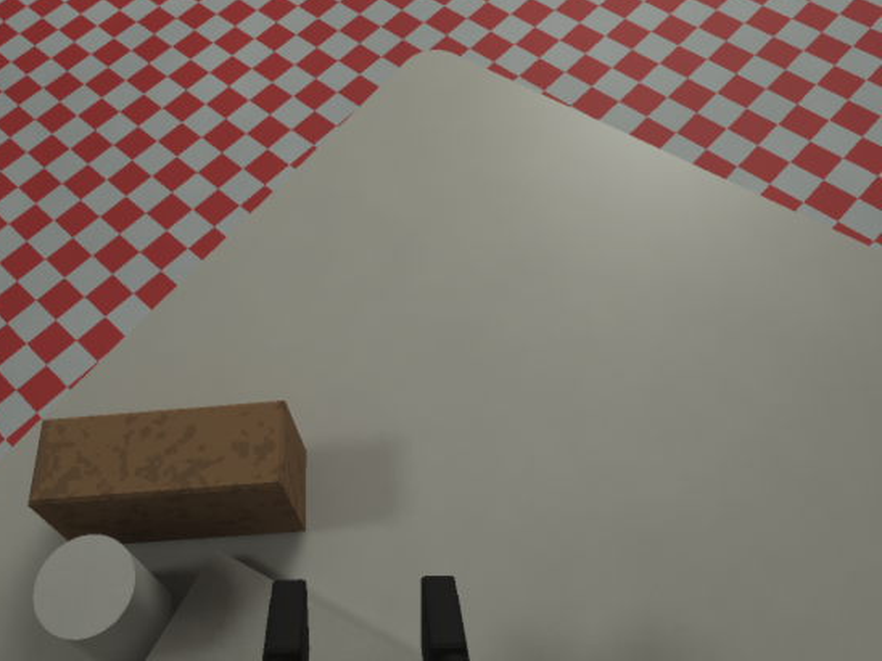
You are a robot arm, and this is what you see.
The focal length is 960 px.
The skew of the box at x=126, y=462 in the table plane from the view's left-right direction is 4 deg.
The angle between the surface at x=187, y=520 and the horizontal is 90 deg.
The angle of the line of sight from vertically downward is 31 deg.
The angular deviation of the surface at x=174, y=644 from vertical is 90 deg.
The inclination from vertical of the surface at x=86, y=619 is 90 deg.
